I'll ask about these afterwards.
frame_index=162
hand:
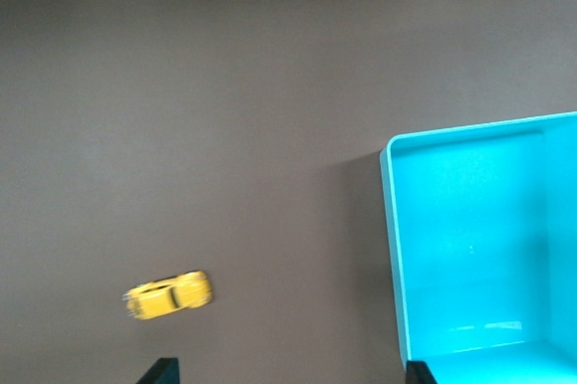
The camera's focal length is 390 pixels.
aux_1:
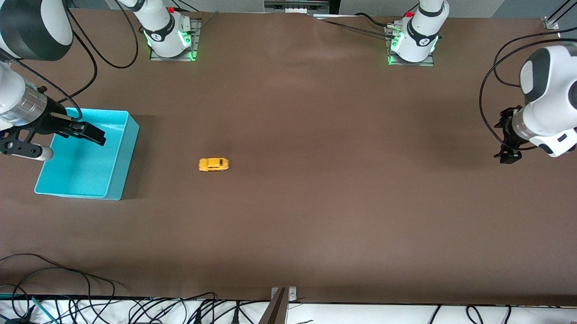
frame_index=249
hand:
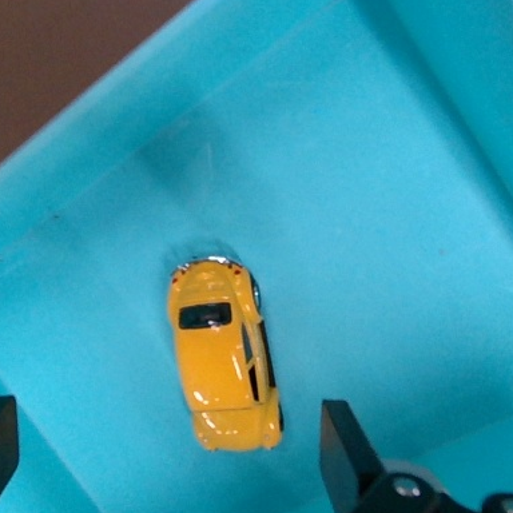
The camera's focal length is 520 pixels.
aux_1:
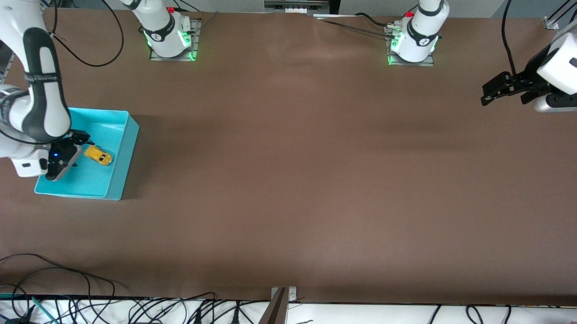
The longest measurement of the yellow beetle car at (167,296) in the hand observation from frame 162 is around 4.7 in.
